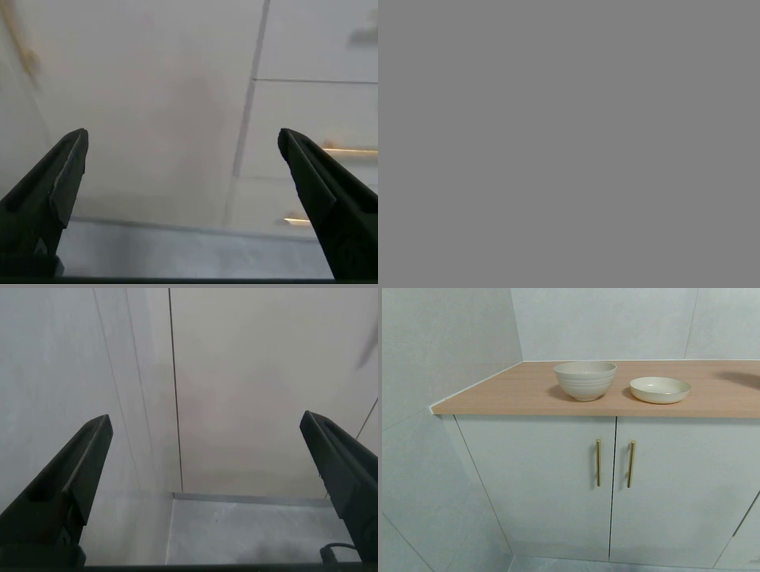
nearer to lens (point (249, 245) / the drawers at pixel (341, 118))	The drawers at pixel (341, 118).
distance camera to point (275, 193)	56.7 cm.
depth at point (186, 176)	55.0 cm.
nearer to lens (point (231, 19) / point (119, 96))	Point (231, 19).
